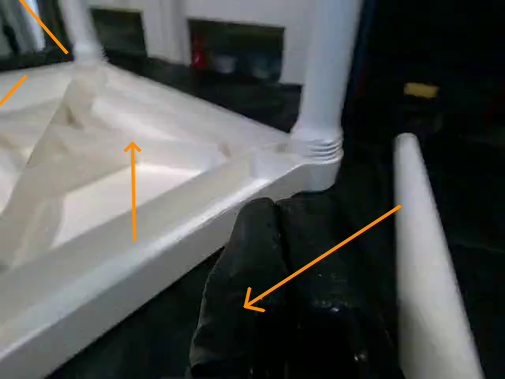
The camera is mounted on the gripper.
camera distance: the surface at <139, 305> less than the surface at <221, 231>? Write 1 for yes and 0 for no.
1

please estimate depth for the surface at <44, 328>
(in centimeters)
14.9

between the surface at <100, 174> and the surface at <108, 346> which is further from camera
surface at <100, 174>

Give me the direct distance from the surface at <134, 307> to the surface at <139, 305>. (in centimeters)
0.4

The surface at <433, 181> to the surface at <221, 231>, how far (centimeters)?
22.8

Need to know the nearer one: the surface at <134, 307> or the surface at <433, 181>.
surface at <134, 307>

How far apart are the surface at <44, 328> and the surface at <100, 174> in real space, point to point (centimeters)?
17.8

